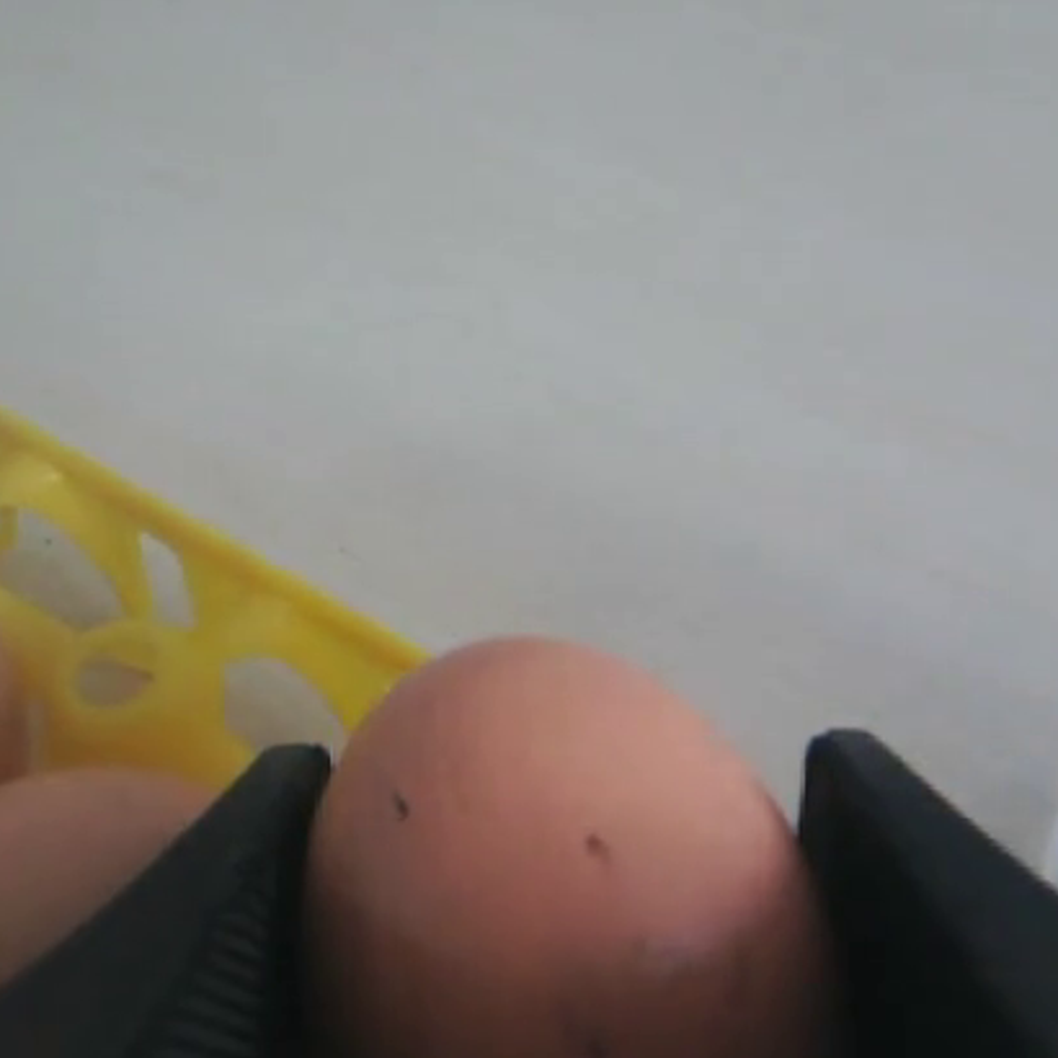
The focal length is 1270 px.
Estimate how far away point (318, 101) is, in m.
0.300
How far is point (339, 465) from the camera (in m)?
0.235
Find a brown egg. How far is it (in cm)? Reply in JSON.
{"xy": [563, 922], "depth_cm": 8.8}
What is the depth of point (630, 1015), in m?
0.086
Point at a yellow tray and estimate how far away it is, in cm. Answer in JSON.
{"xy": [52, 556], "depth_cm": 20.7}
